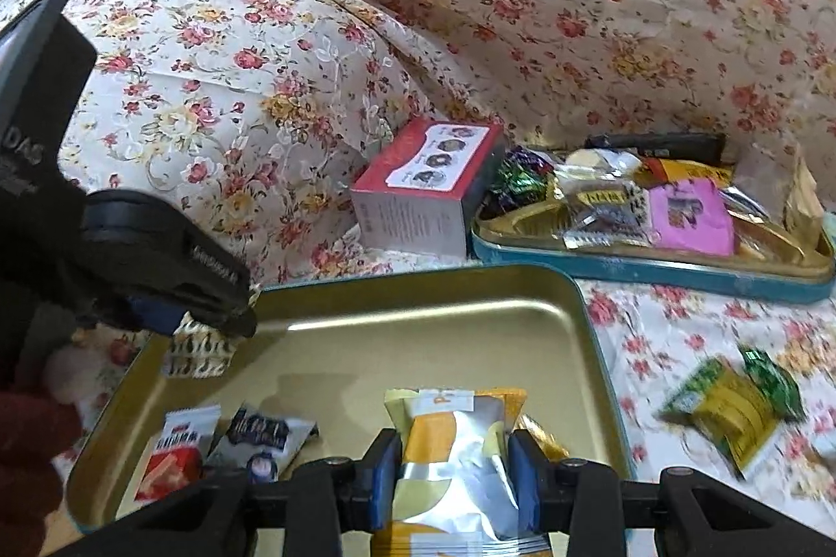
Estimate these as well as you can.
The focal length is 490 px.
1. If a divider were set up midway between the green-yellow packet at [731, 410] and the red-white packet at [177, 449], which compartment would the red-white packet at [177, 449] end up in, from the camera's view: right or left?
left
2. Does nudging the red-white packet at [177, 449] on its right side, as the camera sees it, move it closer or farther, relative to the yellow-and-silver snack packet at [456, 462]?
farther
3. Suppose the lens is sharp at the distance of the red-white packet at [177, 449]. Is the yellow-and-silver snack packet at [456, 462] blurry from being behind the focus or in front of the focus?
in front of the focus
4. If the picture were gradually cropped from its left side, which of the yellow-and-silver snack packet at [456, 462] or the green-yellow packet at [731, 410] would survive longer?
the green-yellow packet
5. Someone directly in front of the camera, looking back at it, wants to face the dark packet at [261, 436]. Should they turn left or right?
right
